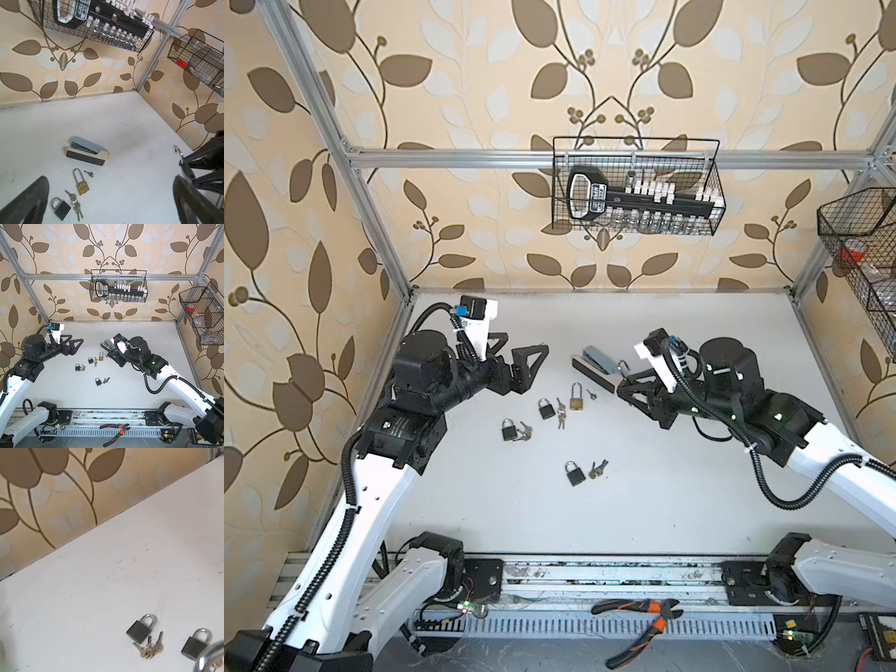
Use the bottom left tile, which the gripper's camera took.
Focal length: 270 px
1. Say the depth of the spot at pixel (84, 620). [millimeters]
502 mm
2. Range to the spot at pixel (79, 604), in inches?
21.0 in
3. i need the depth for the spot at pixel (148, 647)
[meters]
0.414 m
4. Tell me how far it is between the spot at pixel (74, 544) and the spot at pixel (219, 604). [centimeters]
37.8 cm
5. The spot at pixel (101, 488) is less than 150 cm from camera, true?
yes
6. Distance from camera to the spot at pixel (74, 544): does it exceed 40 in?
no
